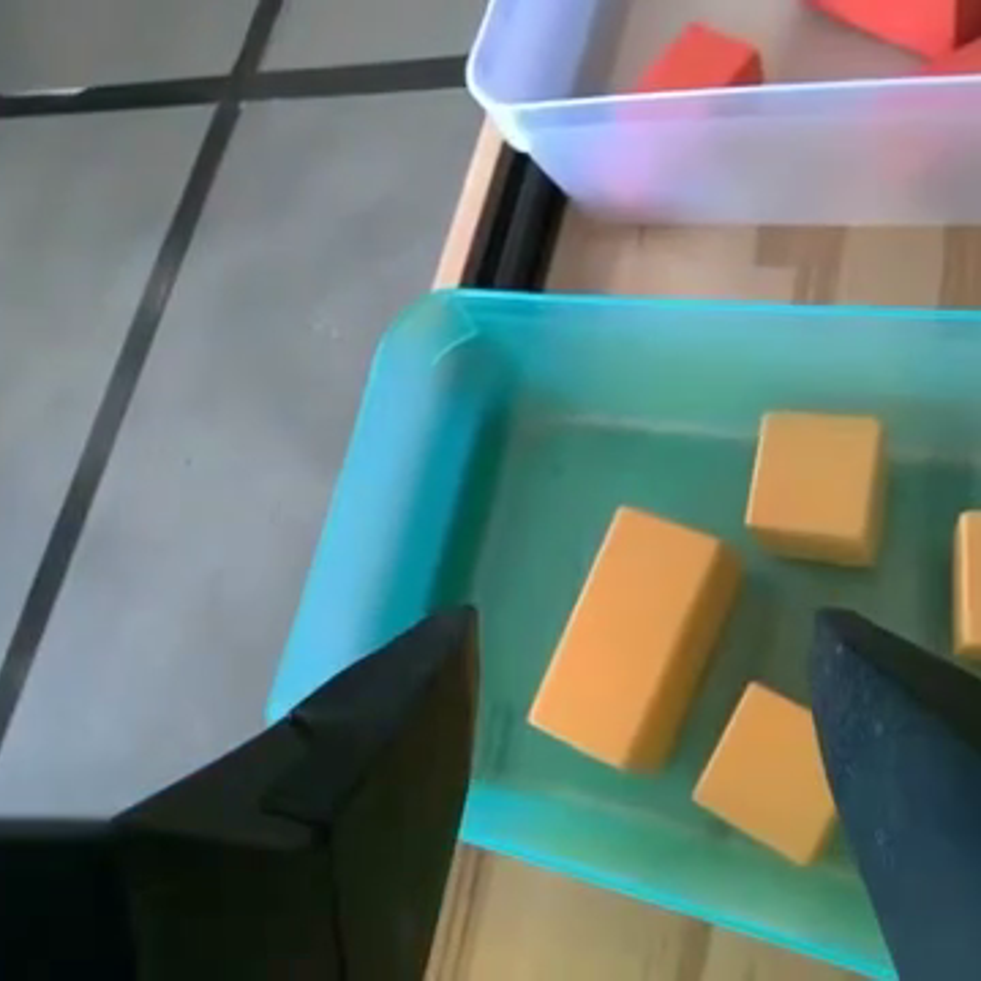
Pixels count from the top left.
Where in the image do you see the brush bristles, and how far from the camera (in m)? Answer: no brush bristles in view
